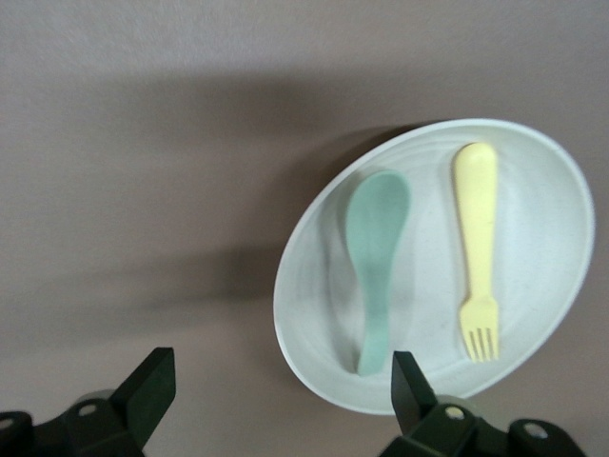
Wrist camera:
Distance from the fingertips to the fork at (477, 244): 0.146 meters.
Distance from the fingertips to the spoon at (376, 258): 0.088 meters.
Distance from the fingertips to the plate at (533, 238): 0.191 meters.
